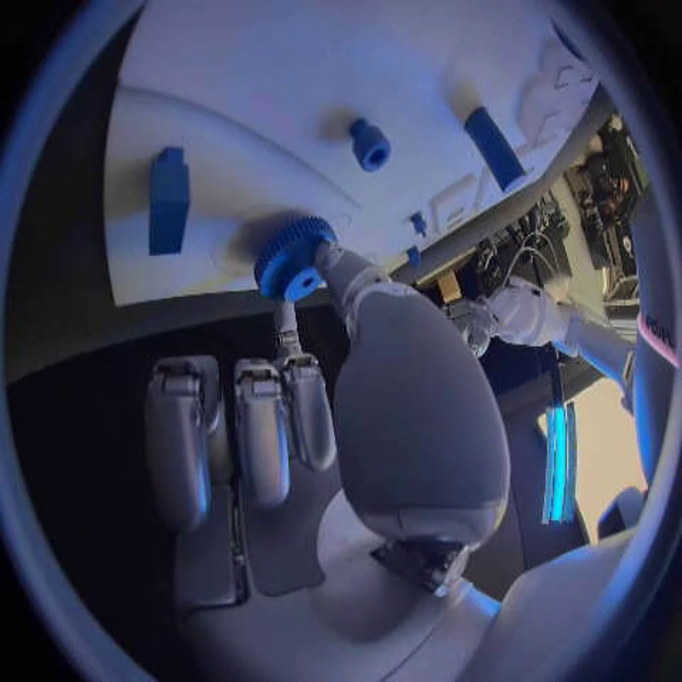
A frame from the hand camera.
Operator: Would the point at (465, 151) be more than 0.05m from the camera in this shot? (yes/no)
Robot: yes
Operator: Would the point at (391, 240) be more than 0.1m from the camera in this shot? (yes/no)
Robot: yes
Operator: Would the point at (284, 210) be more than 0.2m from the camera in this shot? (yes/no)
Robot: no
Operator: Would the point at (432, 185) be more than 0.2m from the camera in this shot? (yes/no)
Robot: no
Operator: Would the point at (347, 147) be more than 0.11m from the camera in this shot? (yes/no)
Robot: no
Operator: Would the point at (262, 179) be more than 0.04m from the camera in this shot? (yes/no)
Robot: yes
